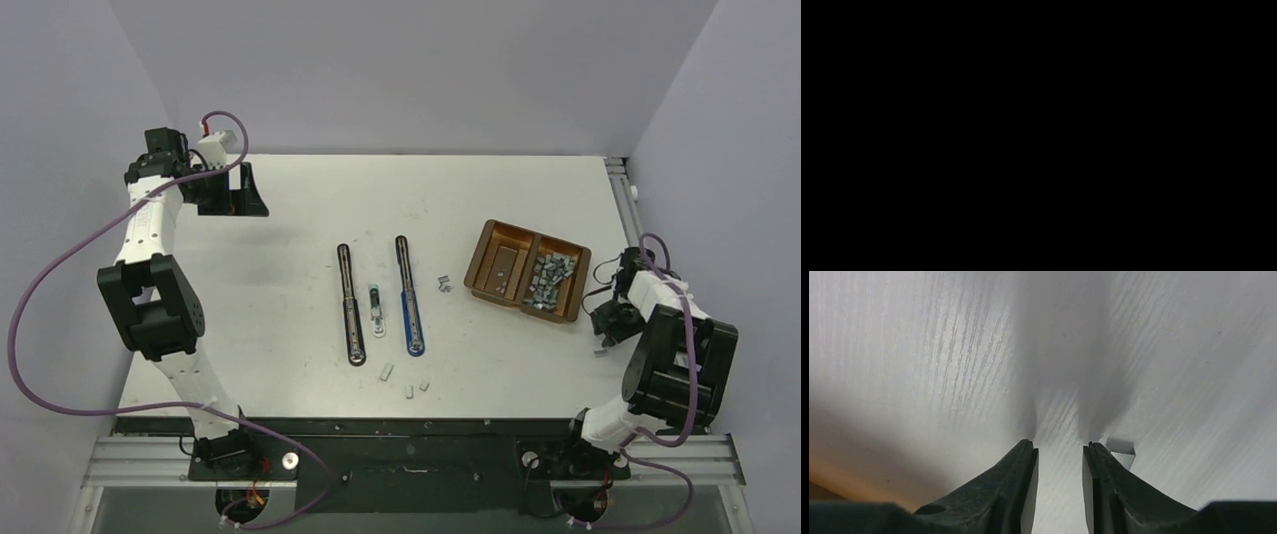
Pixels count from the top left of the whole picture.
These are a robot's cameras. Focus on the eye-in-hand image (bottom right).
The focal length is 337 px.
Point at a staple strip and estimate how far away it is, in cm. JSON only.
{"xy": [1121, 448], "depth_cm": 15.8}
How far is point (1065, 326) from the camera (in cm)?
12.6
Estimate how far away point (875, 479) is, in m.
0.164
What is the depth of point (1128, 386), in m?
0.141
